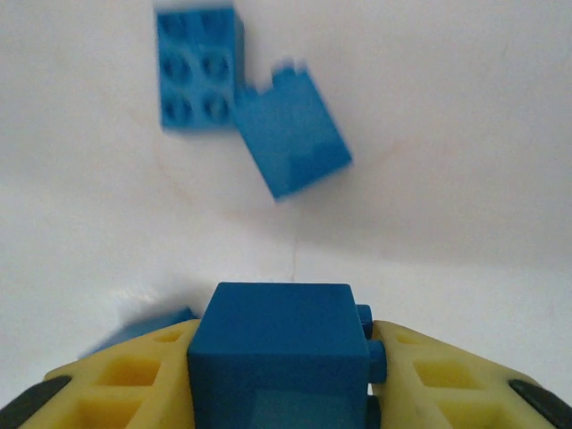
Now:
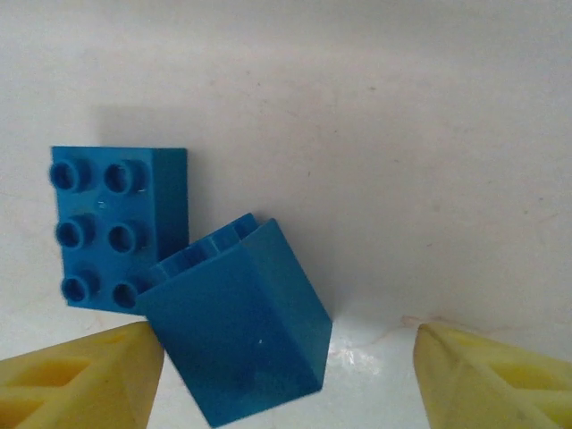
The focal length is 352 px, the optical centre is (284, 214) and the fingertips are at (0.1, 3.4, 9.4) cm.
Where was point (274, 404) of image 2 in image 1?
[314, 178]
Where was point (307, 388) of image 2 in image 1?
[338, 162]
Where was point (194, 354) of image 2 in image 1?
[265, 147]
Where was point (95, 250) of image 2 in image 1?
[187, 81]
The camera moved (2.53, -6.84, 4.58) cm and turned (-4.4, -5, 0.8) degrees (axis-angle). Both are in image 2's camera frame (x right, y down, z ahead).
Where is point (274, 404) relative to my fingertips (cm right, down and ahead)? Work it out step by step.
Match in image 1: (314, 178)
Lens distortion: small
With the camera's turn undone = (314, 178) rotated by (4.4, 5, -0.8) degrees = (345, 149)
Parallax in y = 149 - 404 = -255 px
Pixels from centre = 149 - 214 = -65 px
Depth = (focal length × move down - pixels from centre × move ahead) / parallax = (352 × (-6.84) - (-65) × 4.58) / (-255) = (-2407.68 - (-297.7)) / (-255) = -2109.98 / (-255) = 8.3 cm
Right of the camera = (x - centre x) × depth / focal length = (274 - 284) × 8.3 / 352 = -0.2 cm
Down from the camera = (y - centre y) × depth / focal length = (404 - 214) × 8.3 / 352 = 4.5 cm
From the fingertips = (right, down, depth) - fingertips = (-0.2, 4.5, 8.3) - (0.1, 3.4, 9.4) = (-0.3, 1.1, -1.1) cm
Between the fingers? yes
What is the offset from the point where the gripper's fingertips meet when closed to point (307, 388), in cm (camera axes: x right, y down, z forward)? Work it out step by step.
Match in image 1: (338, 162)
Lens distortion: small
With the camera's turn undone = (338, 162) rotated by (4.4, 5, -0.8) degrees = (370, 132)
Parallax in y = 132 - 388 = -256 px
Pixels from centre = 132 - 214 = -82 px
Depth = (focal length × move down - pixels from centre × move ahead) / parallax = (352 × (-6.84) - (-82) × 4.58) / (-256) = (-2407.68 - (-375.56)) / (-256) = -2032.12 / (-256) = 7.9 cm
Right of the camera = (x - centre x) × depth / focal length = (307 - 284) × 7.9 / 352 = 0.5 cm
Down from the camera = (y - centre y) × depth / focal length = (388 - 214) × 7.9 / 352 = 3.9 cm
From the fingertips = (right, down, depth) - fingertips = (0.5, 3.9, 7.9) - (0.1, 3.4, 9.4) = (0.4, 0.5, -1.5) cm
Between the fingers? yes
